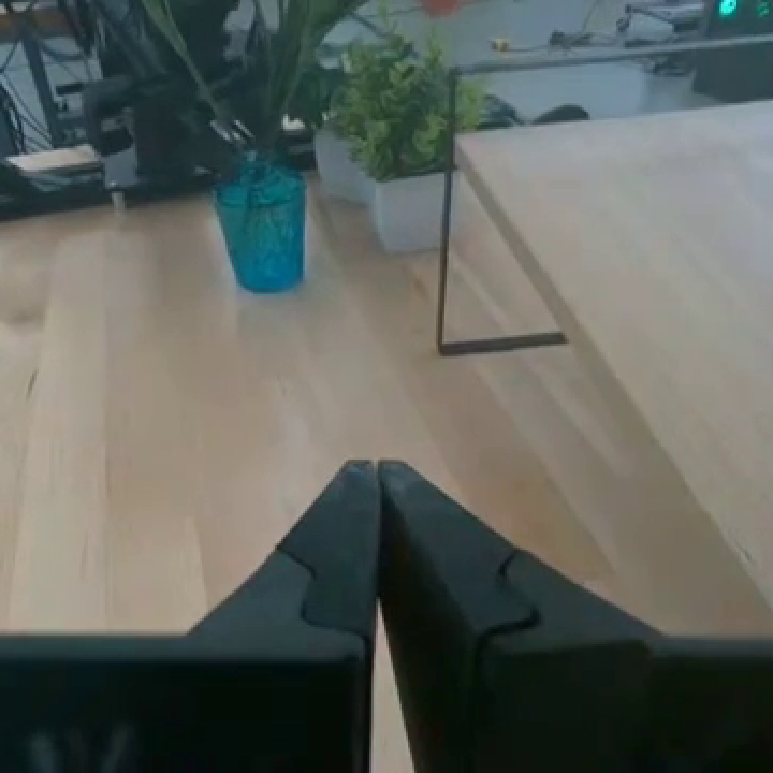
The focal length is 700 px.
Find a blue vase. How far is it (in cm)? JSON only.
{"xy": [260, 200], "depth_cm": 50.8}
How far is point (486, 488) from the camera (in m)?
0.368
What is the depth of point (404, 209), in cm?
54.5
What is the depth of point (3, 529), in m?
0.371
